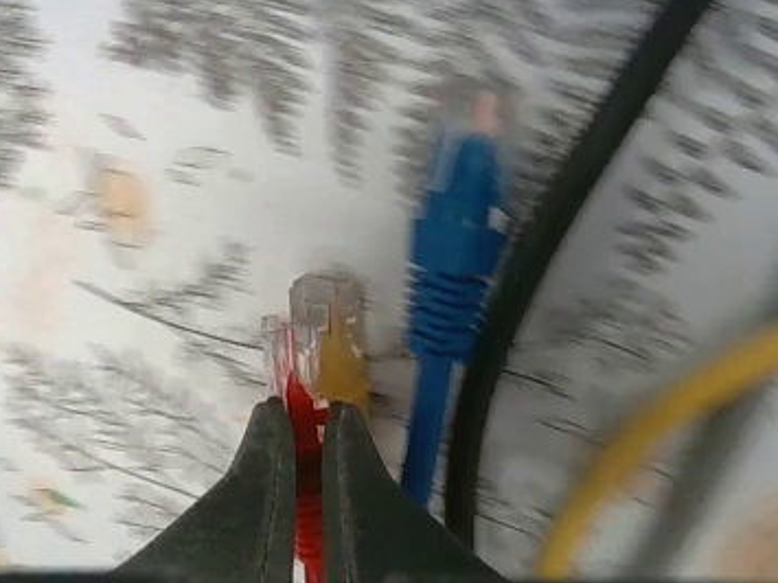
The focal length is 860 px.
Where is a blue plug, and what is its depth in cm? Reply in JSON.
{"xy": [461, 226], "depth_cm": 14.0}
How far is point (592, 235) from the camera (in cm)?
14.0
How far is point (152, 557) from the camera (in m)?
0.083
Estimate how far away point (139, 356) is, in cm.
19.1
